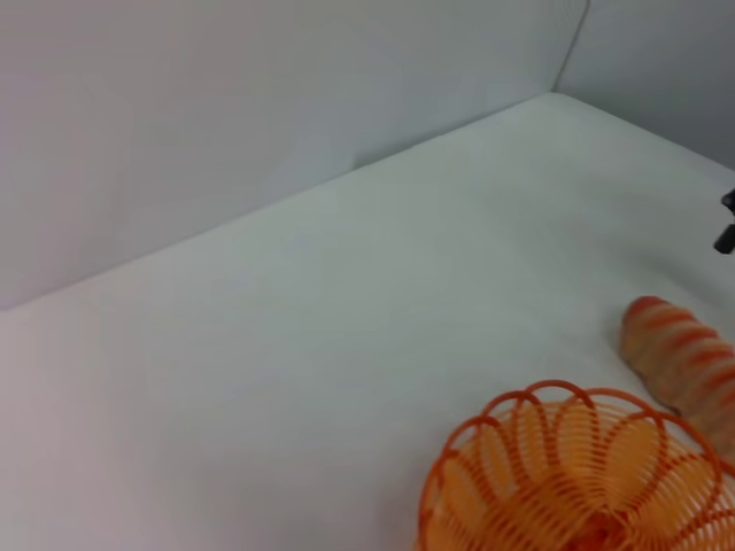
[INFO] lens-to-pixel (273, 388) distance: 37.1 centimetres.
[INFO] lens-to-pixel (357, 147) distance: 56.8 centimetres.
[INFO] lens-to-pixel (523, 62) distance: 72.9 centimetres.
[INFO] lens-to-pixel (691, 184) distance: 70.1 centimetres.
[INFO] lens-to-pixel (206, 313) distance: 40.7 centimetres.
